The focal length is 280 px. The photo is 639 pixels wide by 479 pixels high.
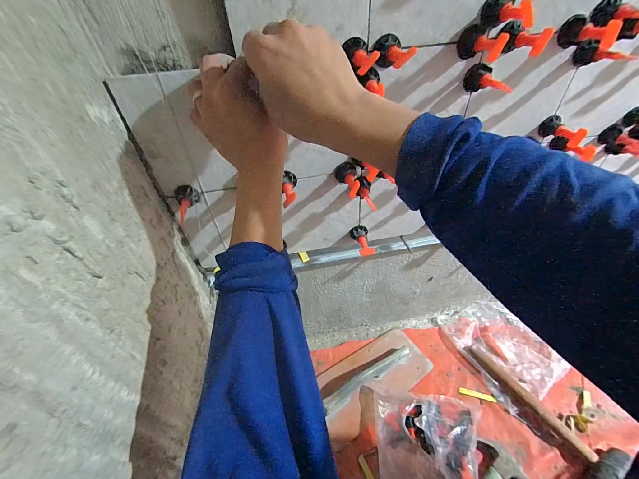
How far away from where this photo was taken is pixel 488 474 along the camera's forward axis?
53.1cm

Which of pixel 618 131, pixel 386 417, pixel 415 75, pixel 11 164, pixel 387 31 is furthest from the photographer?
pixel 386 417

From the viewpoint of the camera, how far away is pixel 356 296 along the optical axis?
0.674 metres

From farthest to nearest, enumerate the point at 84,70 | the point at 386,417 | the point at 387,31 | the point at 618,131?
the point at 386,417 > the point at 618,131 > the point at 387,31 > the point at 84,70

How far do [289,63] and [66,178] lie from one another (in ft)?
0.636

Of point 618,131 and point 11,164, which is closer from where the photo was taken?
point 11,164

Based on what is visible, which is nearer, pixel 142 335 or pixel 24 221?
pixel 24 221

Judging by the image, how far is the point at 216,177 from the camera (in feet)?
1.273

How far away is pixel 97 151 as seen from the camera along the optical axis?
0.260 metres

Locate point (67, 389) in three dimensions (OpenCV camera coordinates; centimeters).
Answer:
(-16.8, 10.0, 18.4)

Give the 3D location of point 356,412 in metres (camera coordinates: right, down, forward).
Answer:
(0.085, 0.398, 0.632)

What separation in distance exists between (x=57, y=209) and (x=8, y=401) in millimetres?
124

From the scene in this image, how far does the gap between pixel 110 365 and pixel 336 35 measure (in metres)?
0.389

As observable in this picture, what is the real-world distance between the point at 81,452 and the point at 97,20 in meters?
0.378

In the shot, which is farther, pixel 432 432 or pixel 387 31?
pixel 432 432

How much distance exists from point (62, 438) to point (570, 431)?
824 millimetres

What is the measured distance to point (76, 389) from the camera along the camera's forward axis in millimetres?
191

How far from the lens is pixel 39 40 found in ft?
0.701

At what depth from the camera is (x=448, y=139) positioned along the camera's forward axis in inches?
7.11

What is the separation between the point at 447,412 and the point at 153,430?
58.9 centimetres

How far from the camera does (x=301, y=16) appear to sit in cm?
28.4

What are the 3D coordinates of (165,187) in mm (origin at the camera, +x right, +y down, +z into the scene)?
(-209, -71, 374)

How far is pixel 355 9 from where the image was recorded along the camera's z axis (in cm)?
29.2
